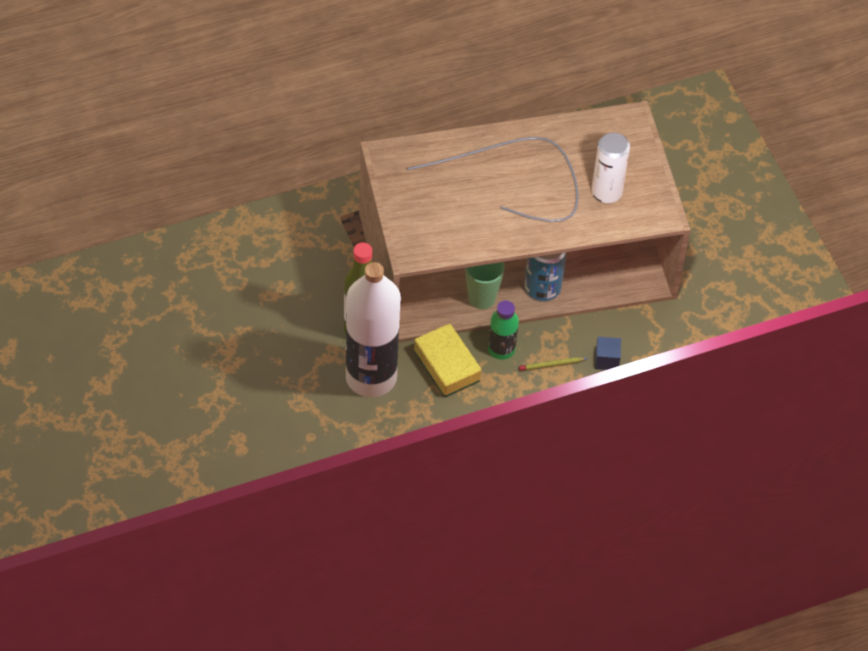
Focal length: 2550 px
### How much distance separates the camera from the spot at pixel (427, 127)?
17.9 feet.

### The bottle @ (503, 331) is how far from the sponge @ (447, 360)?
0.4 feet.

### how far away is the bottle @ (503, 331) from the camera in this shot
14.2 feet.

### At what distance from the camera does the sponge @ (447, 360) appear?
14.2 feet.

